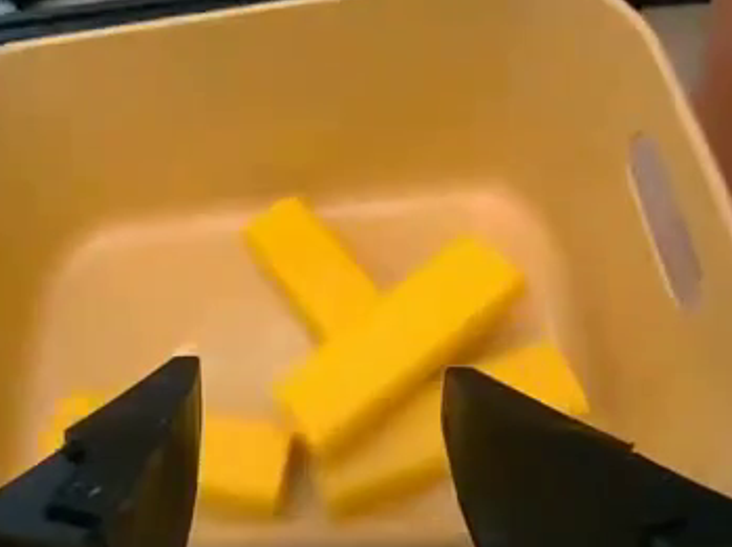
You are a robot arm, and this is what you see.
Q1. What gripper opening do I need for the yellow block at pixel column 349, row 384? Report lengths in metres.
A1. 0.024

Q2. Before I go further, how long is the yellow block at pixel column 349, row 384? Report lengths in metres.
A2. 0.078

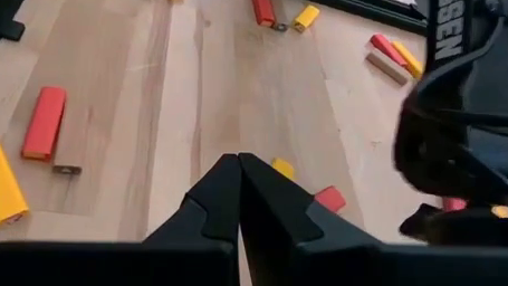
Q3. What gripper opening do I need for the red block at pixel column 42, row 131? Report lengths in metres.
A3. 0.025

